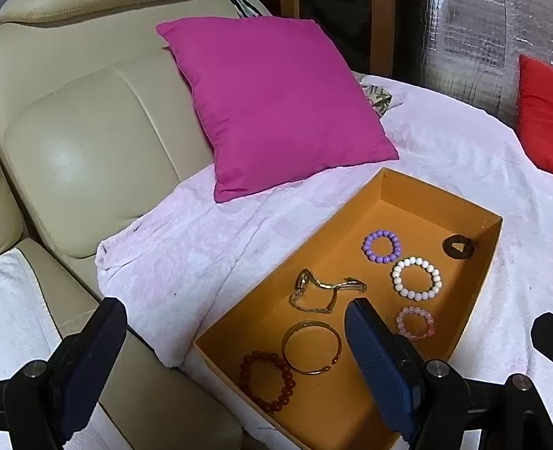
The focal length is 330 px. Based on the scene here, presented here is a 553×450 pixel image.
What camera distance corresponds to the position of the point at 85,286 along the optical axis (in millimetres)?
468

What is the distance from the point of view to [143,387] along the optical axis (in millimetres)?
292

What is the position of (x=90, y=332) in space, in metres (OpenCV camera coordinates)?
(-0.054, 0.033, 0.082)

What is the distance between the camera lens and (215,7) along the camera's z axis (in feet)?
2.38

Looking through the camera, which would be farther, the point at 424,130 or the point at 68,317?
the point at 424,130

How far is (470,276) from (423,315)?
88 millimetres

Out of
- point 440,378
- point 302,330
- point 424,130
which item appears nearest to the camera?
point 440,378

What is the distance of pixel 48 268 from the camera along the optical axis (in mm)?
430

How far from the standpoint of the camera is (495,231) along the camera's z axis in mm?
357

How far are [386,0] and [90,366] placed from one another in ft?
3.60

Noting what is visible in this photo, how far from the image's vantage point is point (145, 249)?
0.45m

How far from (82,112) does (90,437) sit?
0.46m

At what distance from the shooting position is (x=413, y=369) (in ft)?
0.25

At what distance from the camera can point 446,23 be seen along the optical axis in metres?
0.88

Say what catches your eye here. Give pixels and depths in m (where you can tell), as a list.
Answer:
- orange tray (421,196): 0.439 m
- white pearl bracelet (416,278)
- gold bangle (311,348)
- purple bead bracelet (382,245)
- red bead bracelet (267,381)
- magenta cushion (277,105): 0.516 m

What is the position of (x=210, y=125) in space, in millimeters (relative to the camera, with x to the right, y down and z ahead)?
(-103, -160, 502)

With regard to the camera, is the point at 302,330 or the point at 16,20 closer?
the point at 302,330

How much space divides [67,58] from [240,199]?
421 mm
